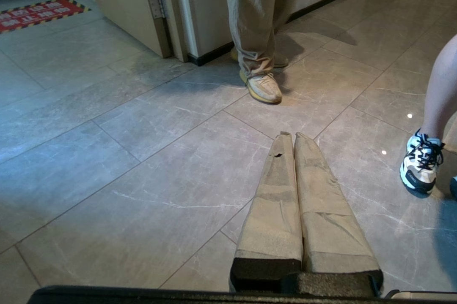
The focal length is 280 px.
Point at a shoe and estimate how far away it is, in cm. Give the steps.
Location: (423, 159)
Opposite edges: (411, 191), (429, 138)
Size in pixels = √((429 − 411)² + (191 − 138)²) = 56 px
Actual size ≈ 19.8 cm
Depth = focal length × actual size / size in pixels = 280 × 19.8 / 56 = 99.0 cm
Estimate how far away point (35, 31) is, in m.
1.740
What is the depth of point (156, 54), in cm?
156.8
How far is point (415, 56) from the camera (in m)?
1.638
